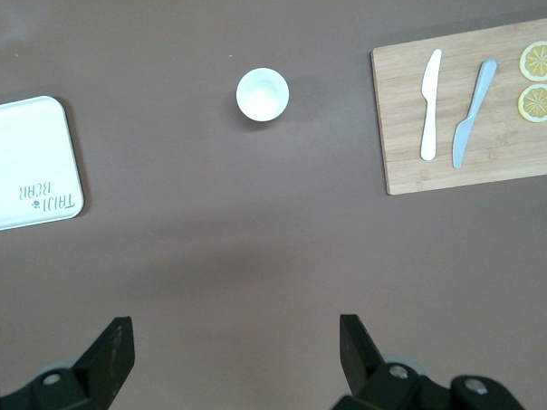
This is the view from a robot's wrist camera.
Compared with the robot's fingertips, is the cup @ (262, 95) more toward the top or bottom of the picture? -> top
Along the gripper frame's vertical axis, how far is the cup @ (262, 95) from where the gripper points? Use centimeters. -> 16.9 up
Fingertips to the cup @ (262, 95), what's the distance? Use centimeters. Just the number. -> 44.3
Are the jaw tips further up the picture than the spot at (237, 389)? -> yes
